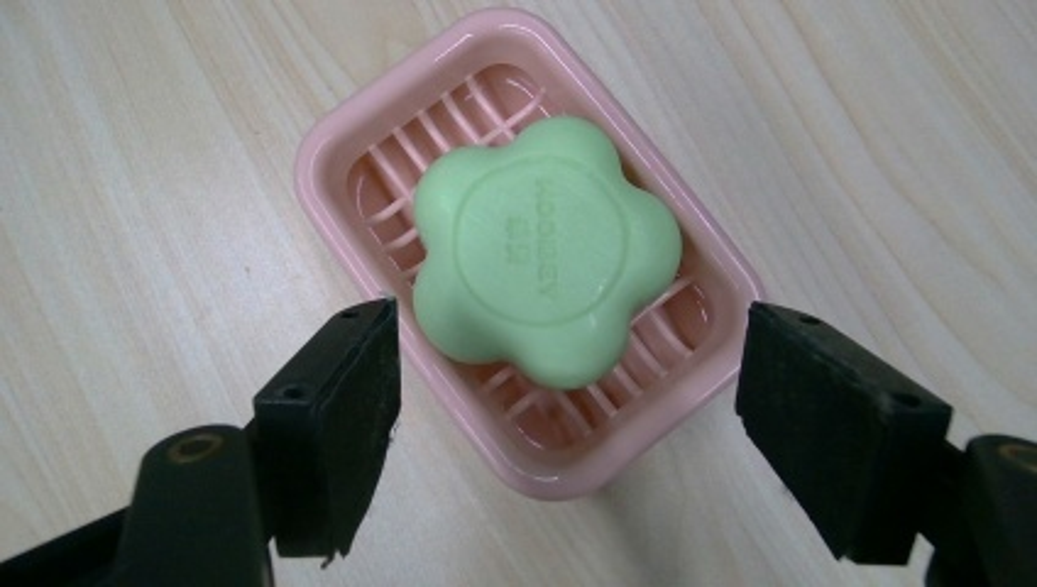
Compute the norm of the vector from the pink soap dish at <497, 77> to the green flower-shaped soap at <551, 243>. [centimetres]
about 6.7 cm
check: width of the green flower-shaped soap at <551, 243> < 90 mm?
yes
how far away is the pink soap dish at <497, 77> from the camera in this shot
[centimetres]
about 15.7 cm
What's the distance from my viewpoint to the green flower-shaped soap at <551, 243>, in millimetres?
about 118 mm
